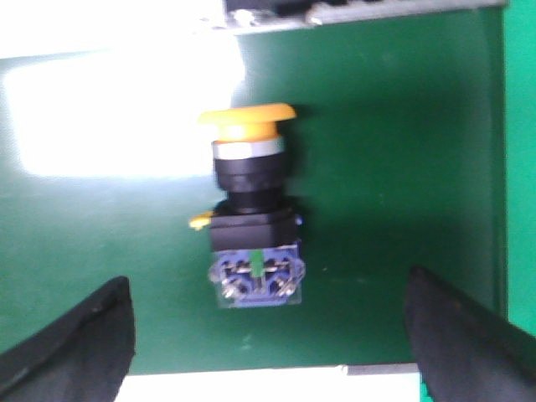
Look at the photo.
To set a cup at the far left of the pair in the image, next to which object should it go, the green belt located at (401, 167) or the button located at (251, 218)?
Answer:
the button
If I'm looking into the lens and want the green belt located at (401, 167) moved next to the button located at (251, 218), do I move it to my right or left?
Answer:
right
